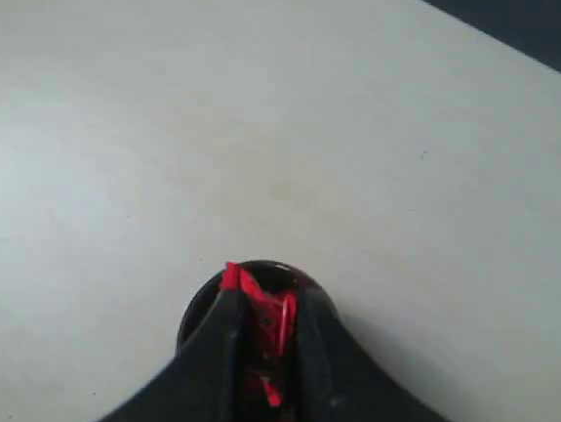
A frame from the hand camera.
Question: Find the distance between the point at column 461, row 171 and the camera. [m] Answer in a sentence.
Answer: The point at column 461, row 171 has a depth from the camera of 0.286 meters.

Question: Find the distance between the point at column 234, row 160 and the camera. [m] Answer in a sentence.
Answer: The point at column 234, row 160 has a depth from the camera of 0.292 meters.

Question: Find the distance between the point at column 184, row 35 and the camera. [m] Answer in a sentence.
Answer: The point at column 184, row 35 has a depth from the camera of 0.323 meters.

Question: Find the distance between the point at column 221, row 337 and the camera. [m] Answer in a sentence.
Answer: The point at column 221, row 337 has a depth from the camera of 0.091 meters.

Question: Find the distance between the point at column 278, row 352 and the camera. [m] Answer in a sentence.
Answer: The point at column 278, row 352 has a depth from the camera of 0.118 meters.

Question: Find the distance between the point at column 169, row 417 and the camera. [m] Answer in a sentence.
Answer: The point at column 169, row 417 has a depth from the camera of 0.066 meters.

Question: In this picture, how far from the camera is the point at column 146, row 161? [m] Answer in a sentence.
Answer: The depth at the point at column 146, row 161 is 0.293 meters.

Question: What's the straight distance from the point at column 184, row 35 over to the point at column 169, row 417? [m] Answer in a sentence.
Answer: Measured in 3D, the distance from the point at column 184, row 35 to the point at column 169, row 417 is 0.299 meters.

